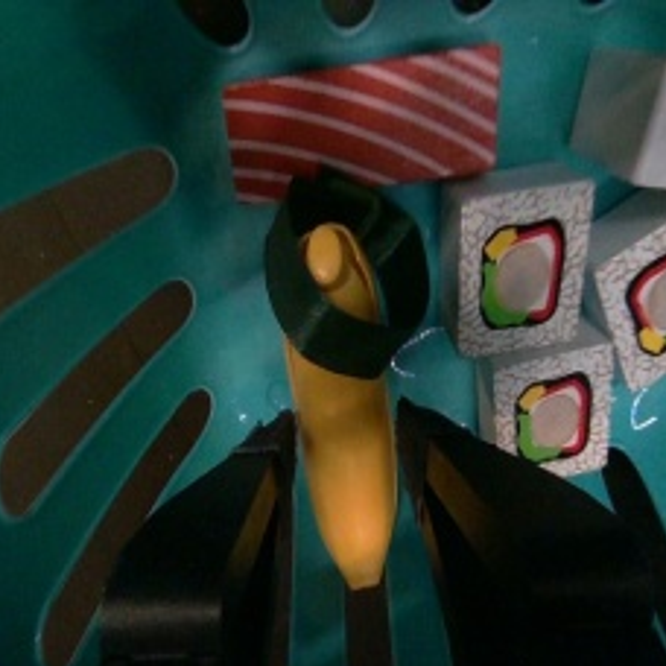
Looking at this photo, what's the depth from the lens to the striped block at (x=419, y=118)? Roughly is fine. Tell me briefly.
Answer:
123 mm, roughly.
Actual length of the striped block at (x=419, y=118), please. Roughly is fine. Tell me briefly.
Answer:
Roughly 72 mm.
